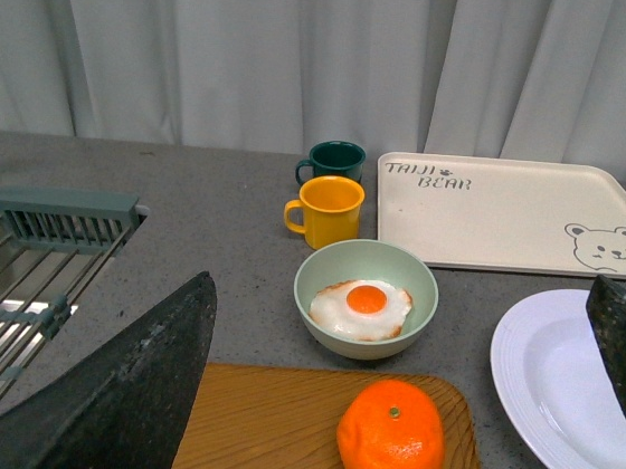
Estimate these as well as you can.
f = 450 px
[request] Where do I need to move, side to side and up and down, to be pointing at the plate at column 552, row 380 (inches)? Answer in JSON. Count right and down as positive.
[reply] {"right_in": 6.6, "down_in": 10.6}
[request] How far are the gripper fingertips from the orange (inches)? Answer in JSON.
[reply] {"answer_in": 9.1}
[request] From the camera, how far is the plate (inches)? Answer in JSON.
[reply] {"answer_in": 15.8}
